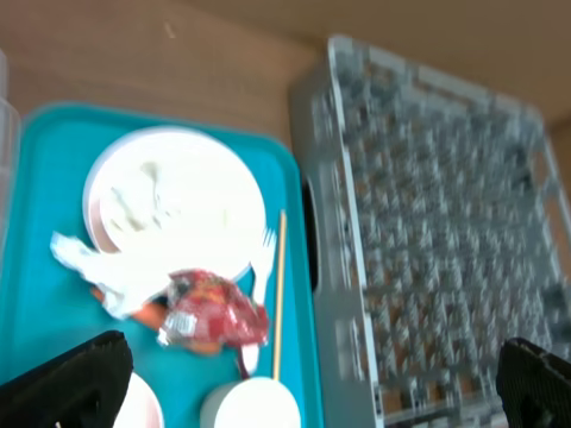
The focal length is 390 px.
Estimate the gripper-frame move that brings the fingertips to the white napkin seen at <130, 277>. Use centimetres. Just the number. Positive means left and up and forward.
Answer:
[+15.4, -11.7, +19.5]
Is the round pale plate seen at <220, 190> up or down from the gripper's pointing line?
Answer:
down
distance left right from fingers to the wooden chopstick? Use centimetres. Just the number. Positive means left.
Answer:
+4.0
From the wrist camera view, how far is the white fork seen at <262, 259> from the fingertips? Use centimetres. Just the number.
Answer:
36.8
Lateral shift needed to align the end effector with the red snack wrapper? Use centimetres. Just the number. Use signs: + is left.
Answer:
+9.6
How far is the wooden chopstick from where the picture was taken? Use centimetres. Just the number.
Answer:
49.2
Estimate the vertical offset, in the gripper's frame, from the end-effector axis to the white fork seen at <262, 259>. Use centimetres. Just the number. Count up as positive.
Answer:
-17.7
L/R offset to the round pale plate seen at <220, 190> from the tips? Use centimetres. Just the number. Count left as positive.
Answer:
+11.0
